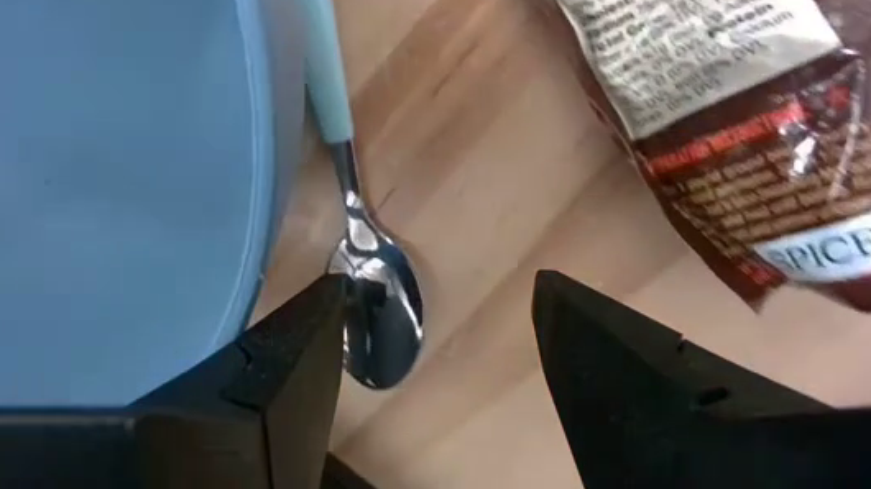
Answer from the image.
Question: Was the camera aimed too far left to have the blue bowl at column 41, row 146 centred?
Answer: no

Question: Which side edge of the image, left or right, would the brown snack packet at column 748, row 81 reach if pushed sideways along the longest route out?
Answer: left

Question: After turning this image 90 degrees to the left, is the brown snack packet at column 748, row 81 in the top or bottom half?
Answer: top

